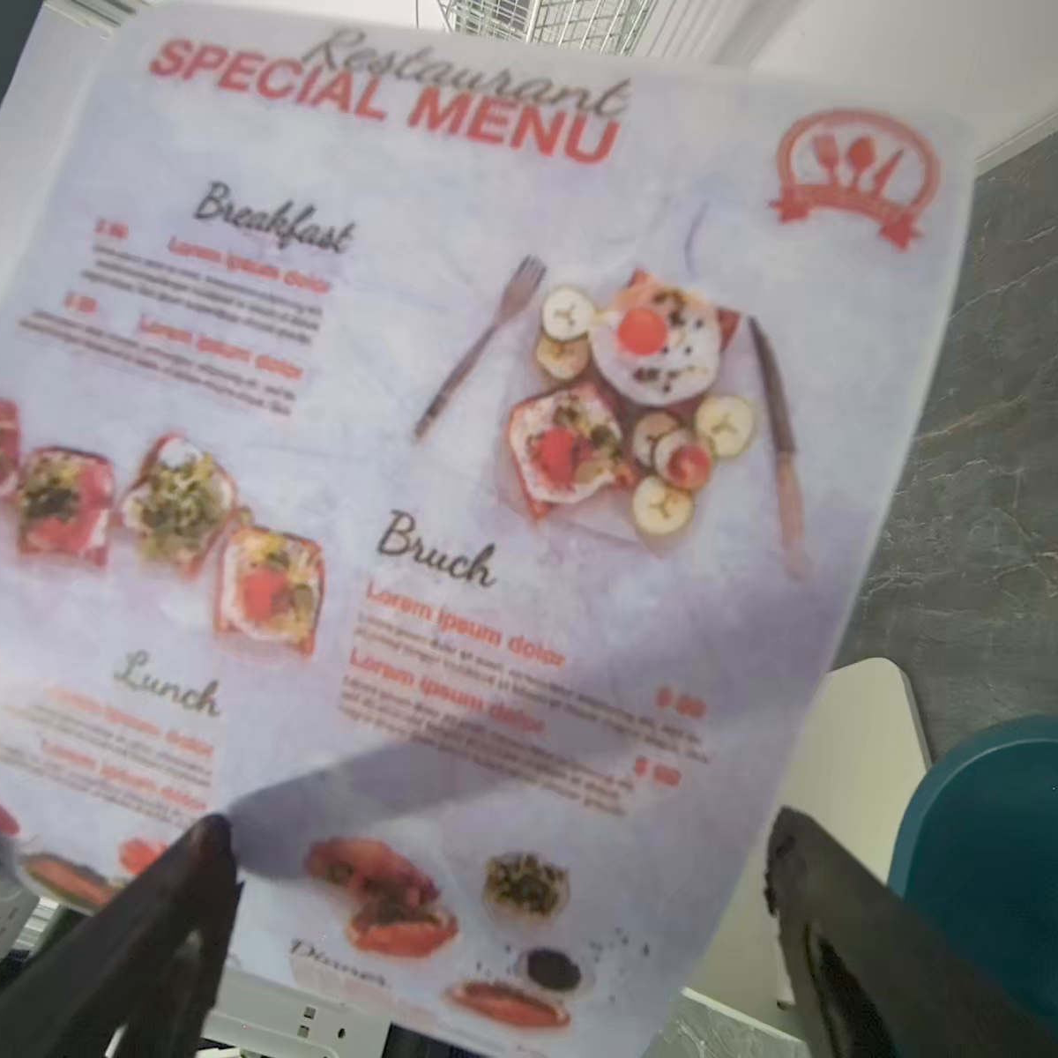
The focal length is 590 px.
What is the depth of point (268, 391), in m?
0.094
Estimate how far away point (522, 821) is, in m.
0.087
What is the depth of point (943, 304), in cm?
7.9
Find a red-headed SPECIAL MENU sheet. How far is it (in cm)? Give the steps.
Position in the image: (415, 457)
Edge pixels: (233, 962), (547, 49)
Apparent size = √((547 - 233)² + (962 - 49)²) = 965 px
True size ≈ 14.6 cm
Depth = focal length × true size / apparent size = 590 × 14.6 / 965 = 8.9 cm
